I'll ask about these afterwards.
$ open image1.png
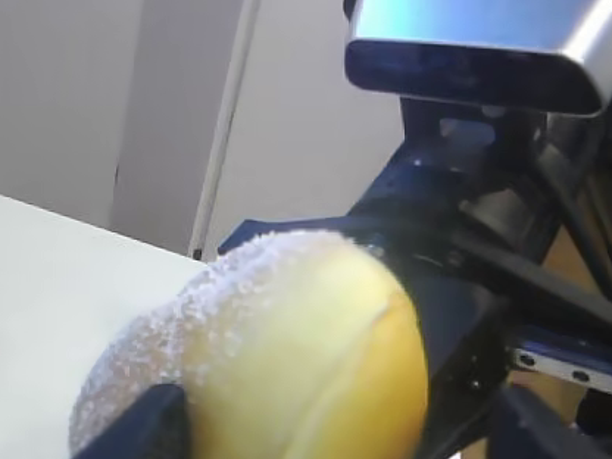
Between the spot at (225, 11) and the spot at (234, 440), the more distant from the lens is the spot at (225, 11).
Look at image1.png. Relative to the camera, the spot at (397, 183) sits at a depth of 260 millimeters.
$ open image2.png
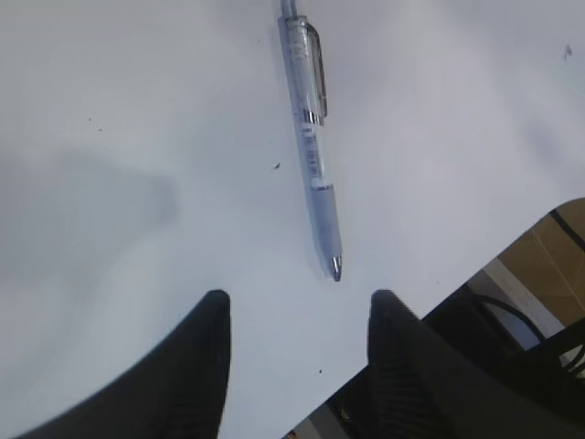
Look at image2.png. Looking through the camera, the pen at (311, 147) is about 225 millimeters away.
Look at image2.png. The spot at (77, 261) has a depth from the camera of 222 millimeters.
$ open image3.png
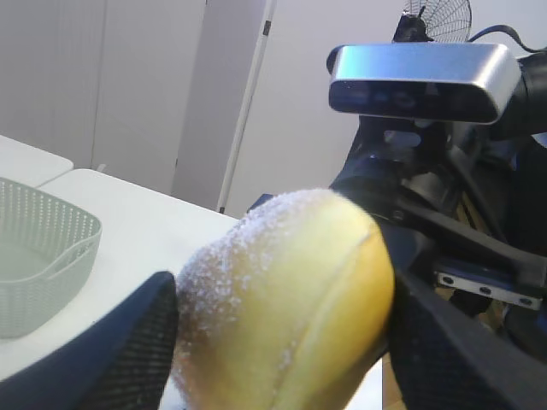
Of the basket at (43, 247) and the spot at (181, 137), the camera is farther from the spot at (181, 137).
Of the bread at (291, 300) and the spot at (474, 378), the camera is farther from the bread at (291, 300).
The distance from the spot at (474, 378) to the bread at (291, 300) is 38 millimeters.
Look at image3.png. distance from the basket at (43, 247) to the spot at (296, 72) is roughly 1002 millimeters
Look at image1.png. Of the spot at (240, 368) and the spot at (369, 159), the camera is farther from the spot at (369, 159).
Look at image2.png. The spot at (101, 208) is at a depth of 219 millimeters.
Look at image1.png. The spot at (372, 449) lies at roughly 116 millimeters from the camera.
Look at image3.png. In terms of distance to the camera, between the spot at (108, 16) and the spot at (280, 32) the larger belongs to the spot at (108, 16).
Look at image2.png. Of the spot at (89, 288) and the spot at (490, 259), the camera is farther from the spot at (490, 259).
